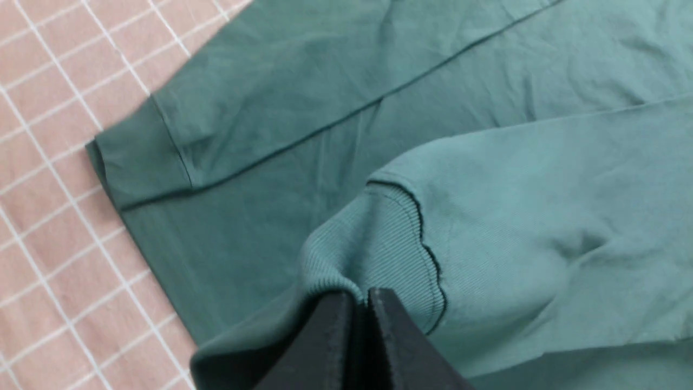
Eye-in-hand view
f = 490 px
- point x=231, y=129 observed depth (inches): 16
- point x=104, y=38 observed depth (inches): 17
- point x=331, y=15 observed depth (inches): 18
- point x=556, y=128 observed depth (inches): 17
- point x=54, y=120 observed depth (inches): 16
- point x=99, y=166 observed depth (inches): 15
